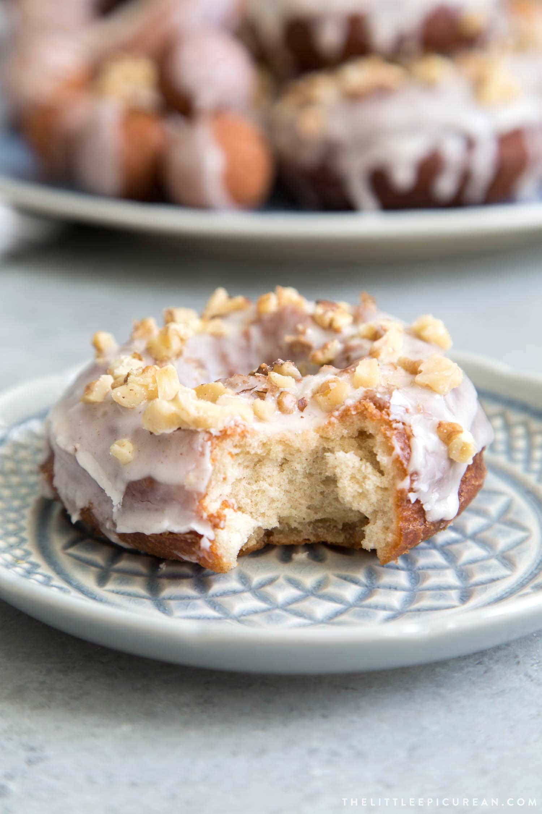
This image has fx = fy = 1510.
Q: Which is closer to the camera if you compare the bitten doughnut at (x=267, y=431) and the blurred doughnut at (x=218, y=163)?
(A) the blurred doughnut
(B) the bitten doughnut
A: B
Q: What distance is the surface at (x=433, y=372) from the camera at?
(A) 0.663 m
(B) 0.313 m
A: B
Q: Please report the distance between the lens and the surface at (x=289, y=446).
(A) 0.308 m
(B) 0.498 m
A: A
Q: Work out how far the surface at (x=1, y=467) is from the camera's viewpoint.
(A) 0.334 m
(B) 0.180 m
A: A
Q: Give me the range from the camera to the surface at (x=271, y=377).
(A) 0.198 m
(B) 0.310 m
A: B
